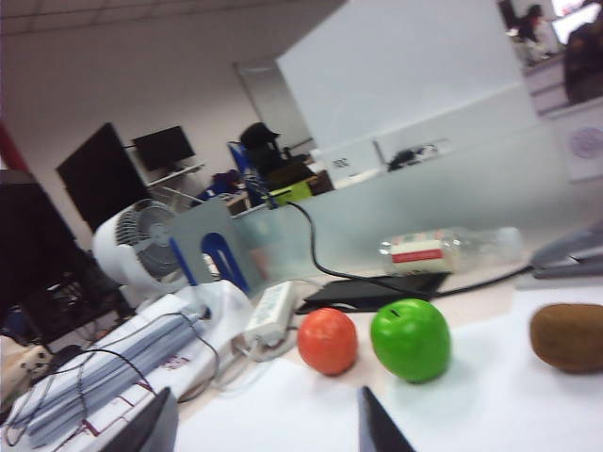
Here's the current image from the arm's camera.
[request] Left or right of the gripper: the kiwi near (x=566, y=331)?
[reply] right
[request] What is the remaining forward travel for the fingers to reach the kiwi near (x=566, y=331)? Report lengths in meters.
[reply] 0.194 meters
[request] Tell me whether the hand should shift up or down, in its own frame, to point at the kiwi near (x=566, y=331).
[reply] down
